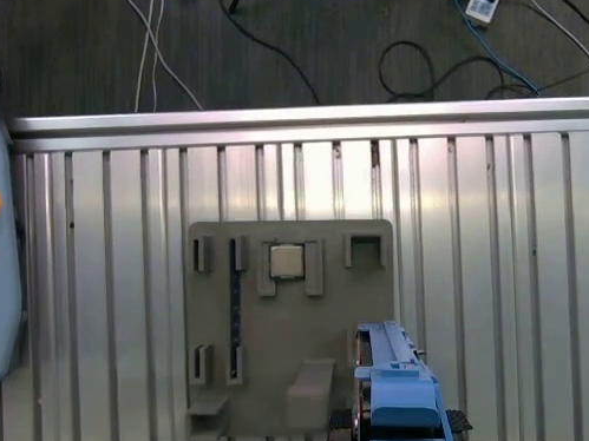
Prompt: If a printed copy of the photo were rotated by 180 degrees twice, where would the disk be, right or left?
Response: right

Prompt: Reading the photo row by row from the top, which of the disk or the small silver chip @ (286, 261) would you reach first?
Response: the small silver chip

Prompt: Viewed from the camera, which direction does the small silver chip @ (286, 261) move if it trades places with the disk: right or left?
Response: right

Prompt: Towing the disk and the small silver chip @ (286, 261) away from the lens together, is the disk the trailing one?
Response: yes

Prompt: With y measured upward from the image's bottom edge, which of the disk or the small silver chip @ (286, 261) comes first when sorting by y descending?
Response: the small silver chip

